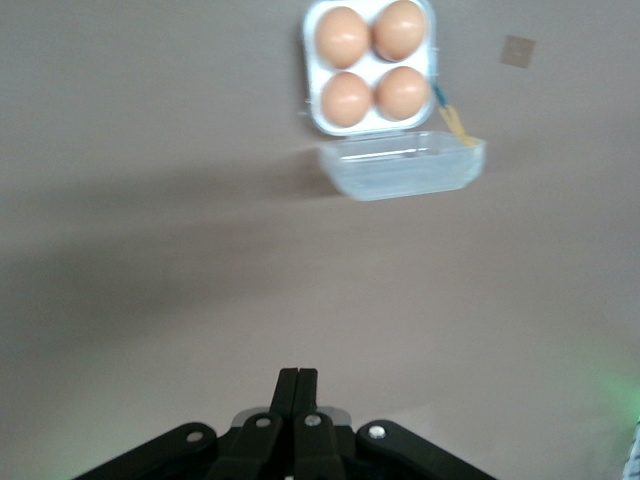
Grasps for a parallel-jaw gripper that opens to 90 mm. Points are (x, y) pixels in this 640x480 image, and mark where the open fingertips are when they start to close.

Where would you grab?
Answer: [[396, 134], [398, 199]]

